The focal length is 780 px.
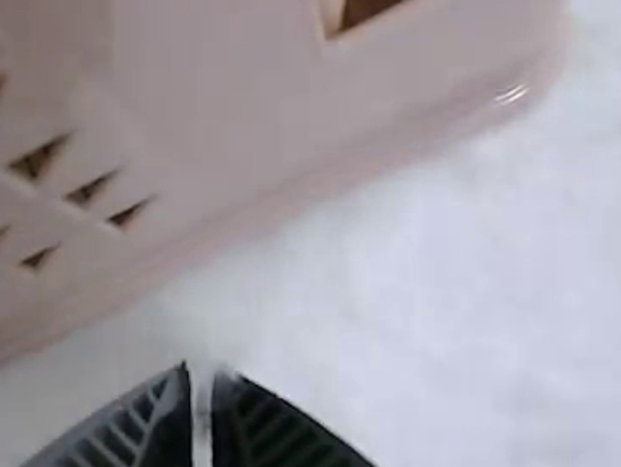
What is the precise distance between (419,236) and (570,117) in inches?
1.46

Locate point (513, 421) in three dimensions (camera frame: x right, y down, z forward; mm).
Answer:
(38, 35, 153)

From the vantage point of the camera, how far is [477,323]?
156 mm

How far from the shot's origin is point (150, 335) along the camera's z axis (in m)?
0.157

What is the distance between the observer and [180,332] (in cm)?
15.7

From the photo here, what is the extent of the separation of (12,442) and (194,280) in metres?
0.050

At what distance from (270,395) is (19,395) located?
0.066 m

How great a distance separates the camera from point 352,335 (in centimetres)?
15.7

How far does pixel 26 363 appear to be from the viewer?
0.156m

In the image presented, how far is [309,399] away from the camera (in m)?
0.155

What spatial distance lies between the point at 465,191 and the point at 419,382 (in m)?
0.039

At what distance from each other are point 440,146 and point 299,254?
0.035 metres

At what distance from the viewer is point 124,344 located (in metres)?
0.157

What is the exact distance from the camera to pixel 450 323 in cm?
15.6

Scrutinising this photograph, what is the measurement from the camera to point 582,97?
16.1 cm

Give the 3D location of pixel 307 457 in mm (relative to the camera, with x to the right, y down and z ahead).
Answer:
(0, 29, 103)

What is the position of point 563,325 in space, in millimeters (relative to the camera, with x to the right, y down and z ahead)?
(47, 17, 155)
